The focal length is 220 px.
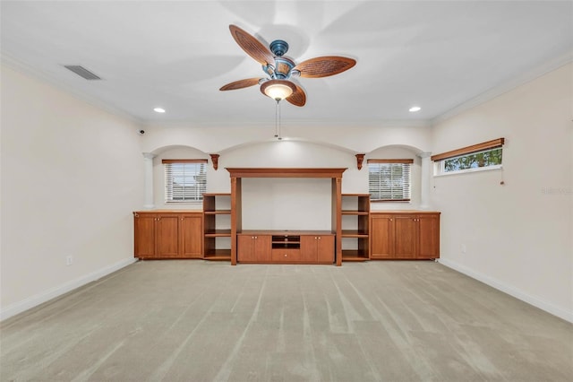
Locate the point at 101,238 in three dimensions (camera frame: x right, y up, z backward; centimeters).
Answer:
(-311, -81, -366)

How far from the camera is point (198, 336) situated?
6.97 ft

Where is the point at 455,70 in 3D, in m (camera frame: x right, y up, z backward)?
(2.08, 1.48, -2.67)

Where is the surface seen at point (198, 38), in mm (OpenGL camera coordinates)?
(-851, 1473, -2096)

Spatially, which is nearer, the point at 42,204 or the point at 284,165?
the point at 42,204

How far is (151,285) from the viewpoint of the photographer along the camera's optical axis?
10.8 feet

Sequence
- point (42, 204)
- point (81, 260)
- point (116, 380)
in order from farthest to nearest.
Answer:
point (81, 260)
point (42, 204)
point (116, 380)

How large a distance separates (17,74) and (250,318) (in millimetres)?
3892

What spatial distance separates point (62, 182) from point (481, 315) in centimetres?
561

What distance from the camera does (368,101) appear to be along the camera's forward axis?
360cm

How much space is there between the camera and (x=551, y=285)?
8.28 ft

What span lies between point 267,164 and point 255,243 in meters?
1.73

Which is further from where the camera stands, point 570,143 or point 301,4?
point 570,143

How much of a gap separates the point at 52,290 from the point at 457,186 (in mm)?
6419

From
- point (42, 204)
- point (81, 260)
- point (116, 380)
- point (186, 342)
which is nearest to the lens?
point (116, 380)

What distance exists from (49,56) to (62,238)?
90.3 inches

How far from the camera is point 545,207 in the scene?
2.59 metres

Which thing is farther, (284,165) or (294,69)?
(284,165)

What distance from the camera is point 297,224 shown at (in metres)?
4.96

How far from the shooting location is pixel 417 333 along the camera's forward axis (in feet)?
7.13

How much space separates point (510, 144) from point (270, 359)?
401 cm

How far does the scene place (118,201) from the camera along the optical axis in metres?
4.05

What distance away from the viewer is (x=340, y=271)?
393cm
